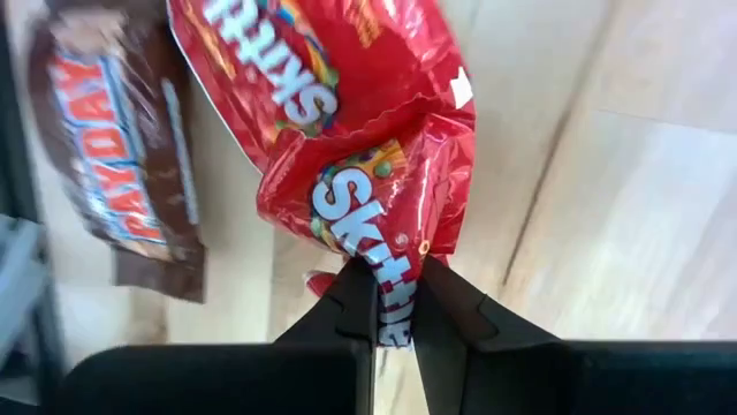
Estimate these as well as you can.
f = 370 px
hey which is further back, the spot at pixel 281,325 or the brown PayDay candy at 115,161 The spot at pixel 281,325.
